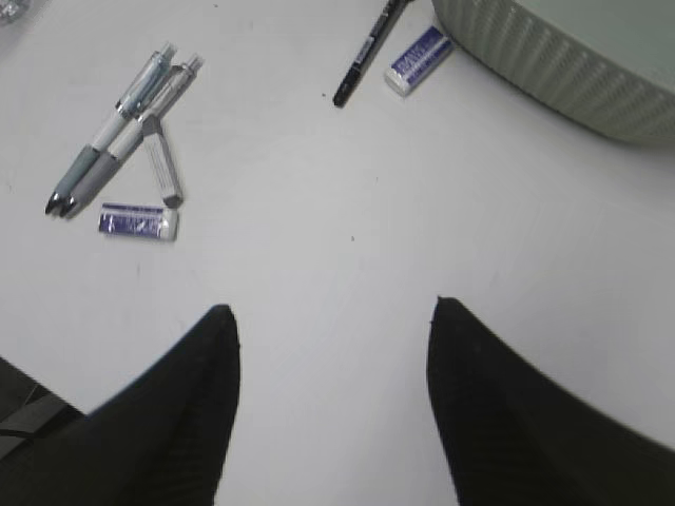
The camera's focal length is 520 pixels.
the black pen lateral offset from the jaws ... Right by 23 mm
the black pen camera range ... 360 mm
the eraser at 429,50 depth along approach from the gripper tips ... 274 mm
